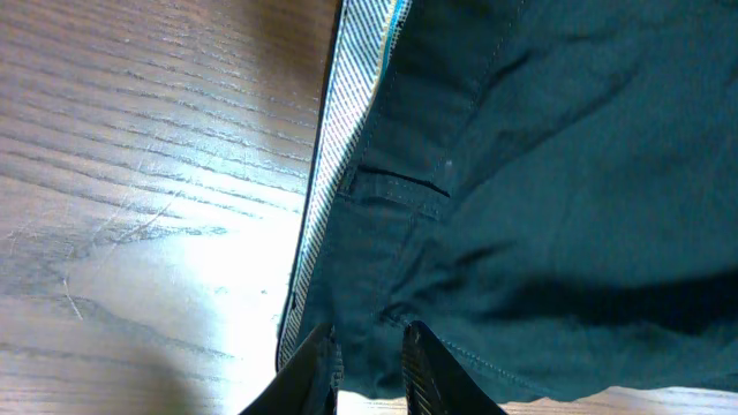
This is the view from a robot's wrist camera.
Pixel (528,100) appears at a camera distance of 16.3 centimetres.
The segment joining pixel (173,394) and pixel (577,87) has a length of 24.6 centimetres.
Pixel (626,87) appears at a camera distance of 16.8 centimetres.
Pixel (577,87) lies at roughly 16.5 centimetres from the camera.
The estimated depth of pixel (685,70) from the camera is 17.0 centimetres.
